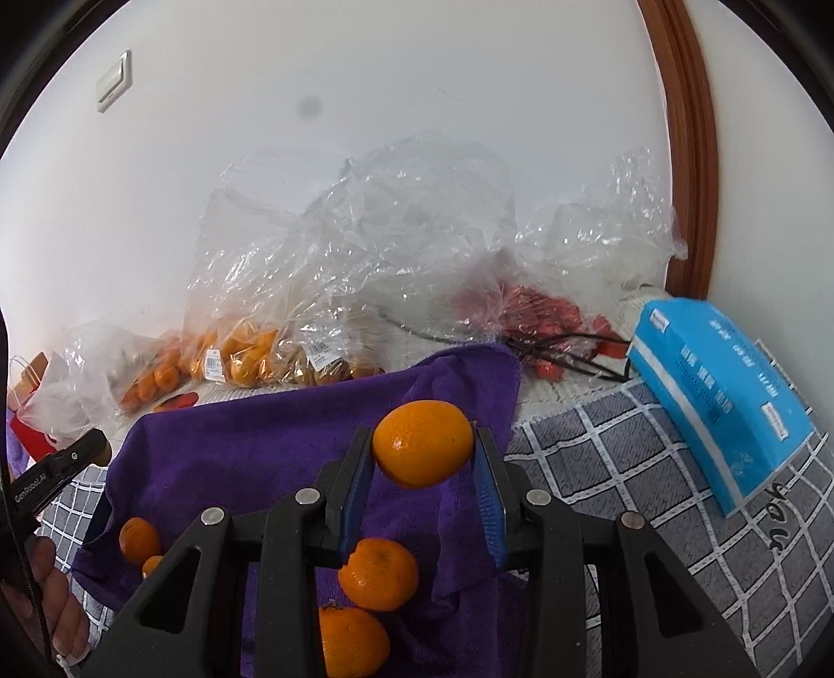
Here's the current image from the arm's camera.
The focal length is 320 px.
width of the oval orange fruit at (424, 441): 3.5 centimeters
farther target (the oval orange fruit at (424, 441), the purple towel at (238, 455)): the purple towel
